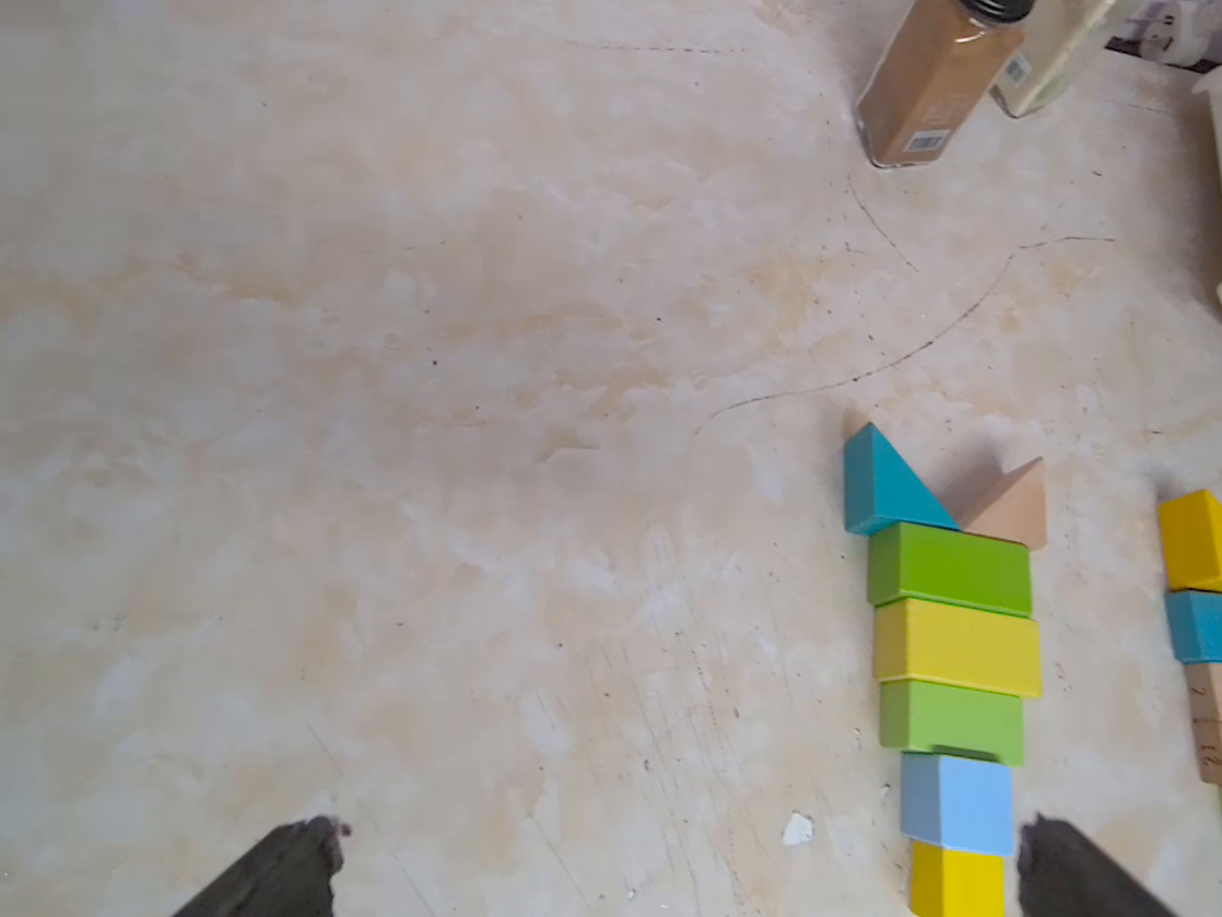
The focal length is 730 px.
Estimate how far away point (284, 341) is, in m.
0.306
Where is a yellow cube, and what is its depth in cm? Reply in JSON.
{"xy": [958, 886], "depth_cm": 26.9}
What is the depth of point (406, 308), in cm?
32.1
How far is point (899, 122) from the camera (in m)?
0.376
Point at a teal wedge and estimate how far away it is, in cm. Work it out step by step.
Position in the image: (881, 488)
Edge pixels: (847, 530), (915, 474)
Apparent span = sqrt((915 - 847)^2 + (530 - 474)^2) = 88 px
True span: about 3.7 cm
Depth = focal length * true span / apparent span = 730 * 3.7 / 88 = 30.7 cm
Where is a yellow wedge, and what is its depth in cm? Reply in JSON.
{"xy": [1209, 548], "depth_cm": 34.1}
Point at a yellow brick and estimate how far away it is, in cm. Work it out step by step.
Position in the image: (958, 646)
Edge pixels: (874, 638), (1039, 655)
Apparent span = sqrt((1039 - 874)^2 + (655 - 638)^2) = 166 px
True span: about 6.7 cm
Depth = focal length * true span / apparent span = 730 * 6.7 / 166 = 29.5 cm
